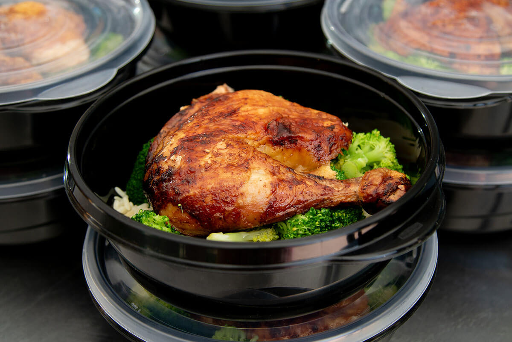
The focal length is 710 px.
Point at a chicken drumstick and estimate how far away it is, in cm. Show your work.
Location: (254, 165)
Endpoints: (146, 163), (408, 179)
Size in pixels = √((408 − 146)² + (179 − 163)²) = 262 px
True size ≈ 13.3 cm
Distance = focal length × true size ÷ size in pixels = 710 × 13.3 ÷ 262 = 36.0 cm
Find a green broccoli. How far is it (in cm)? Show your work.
Location: (318, 221)
Endpoints: (277, 230), (362, 211)
Size in pixels = √((362 − 277)² + (230 − 211)²) = 87 px
True size ≈ 4.3 cm
Distance = focal length × true size ÷ size in pixels = 710 × 4.3 ÷ 87 = 35.1 cm
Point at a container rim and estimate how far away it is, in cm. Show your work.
Location: (269, 244)
Endpoints: (64, 175), (443, 152)
Size in pixels = √((443 − 64)² + (175 − 152)²) = 380 px
True size ≈ 17.2 cm
Distance = focal length × true size ÷ size in pixels = 710 × 17.2 ÷ 380 = 32.1 cm
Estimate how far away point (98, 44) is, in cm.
46.5
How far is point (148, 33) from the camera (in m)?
0.463
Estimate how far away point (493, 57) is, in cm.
43.9
